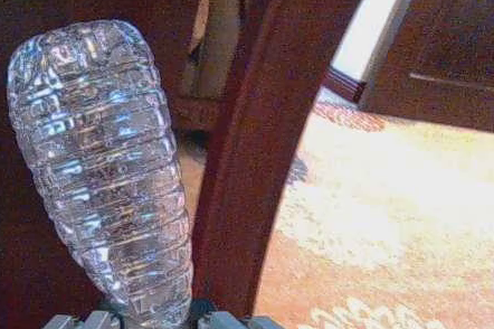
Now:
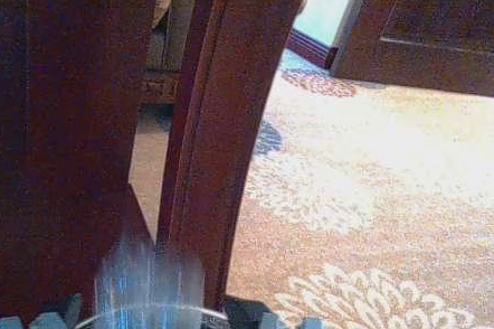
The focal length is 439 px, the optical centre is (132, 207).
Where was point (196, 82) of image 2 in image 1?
[235, 113]
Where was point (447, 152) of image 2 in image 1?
[478, 192]
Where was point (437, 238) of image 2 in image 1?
[466, 278]
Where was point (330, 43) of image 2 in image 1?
[359, 77]
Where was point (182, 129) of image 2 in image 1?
[218, 158]
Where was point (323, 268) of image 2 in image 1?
[348, 301]
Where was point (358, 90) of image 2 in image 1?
[385, 124]
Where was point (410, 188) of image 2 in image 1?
[439, 226]
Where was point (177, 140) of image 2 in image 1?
[212, 168]
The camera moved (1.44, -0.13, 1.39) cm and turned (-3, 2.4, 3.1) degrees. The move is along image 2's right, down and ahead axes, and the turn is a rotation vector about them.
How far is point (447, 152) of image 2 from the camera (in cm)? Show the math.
Match in image 1: (478, 192)
Lens distortion: small
Corrected for the turn = (478, 192) rotated by (3, -2.4, -3.1) degrees = (449, 152)
Parallax in x = 449 - 447 = 2 px, too small to triangulate
Depth by eye ≈ 131.6 cm
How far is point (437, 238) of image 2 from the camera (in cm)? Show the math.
Match in image 1: (466, 278)
Lens distortion: small
Corrected for the turn = (466, 278) rotated by (3, -2.4, -3.1) degrees = (439, 236)
Parallax in x = 439 - 437 = 2 px, too small to triangulate
Depth by eye ≈ 94.1 cm
